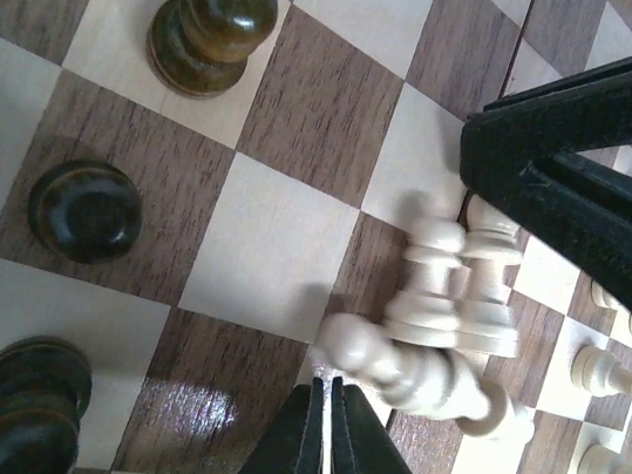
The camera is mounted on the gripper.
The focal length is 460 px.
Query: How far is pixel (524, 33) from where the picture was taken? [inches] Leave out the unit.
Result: 4.7
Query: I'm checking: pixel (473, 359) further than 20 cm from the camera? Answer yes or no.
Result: No
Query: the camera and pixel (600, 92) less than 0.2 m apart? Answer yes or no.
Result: Yes
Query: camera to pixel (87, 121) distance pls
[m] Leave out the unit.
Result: 0.074
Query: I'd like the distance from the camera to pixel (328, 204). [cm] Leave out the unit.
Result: 9.6
